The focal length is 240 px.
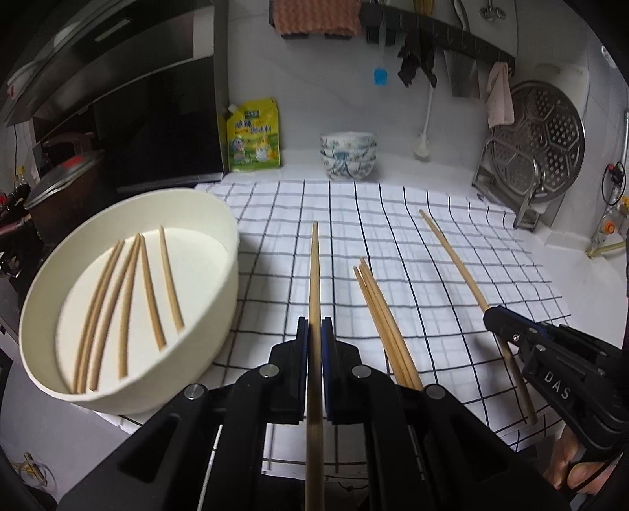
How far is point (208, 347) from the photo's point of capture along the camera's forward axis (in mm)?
162

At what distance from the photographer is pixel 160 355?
0.111m

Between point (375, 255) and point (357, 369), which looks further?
point (375, 255)

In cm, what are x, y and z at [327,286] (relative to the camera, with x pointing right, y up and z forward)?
(1.4, -2.5, 26.8)

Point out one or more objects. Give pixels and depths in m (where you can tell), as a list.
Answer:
- stick (313, 275)
- cream bowl (204, 346): 0.152 m
- checked cloth (433, 251): 0.324 m

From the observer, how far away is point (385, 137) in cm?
51.5

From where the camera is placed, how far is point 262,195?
1.357ft

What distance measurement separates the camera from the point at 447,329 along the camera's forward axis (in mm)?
225

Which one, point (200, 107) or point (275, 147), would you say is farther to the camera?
point (275, 147)

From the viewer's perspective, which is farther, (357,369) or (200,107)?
(200,107)

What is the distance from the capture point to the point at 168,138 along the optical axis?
0.436m

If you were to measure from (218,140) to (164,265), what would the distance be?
349 millimetres

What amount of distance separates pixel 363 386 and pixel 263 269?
0.750 feet

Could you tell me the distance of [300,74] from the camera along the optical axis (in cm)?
42.1

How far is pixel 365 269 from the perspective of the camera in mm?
282

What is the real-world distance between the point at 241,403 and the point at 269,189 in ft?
1.351

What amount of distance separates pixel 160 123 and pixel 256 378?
0.601 meters

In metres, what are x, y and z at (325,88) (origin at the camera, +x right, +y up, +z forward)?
(0.025, 0.400, 0.444)
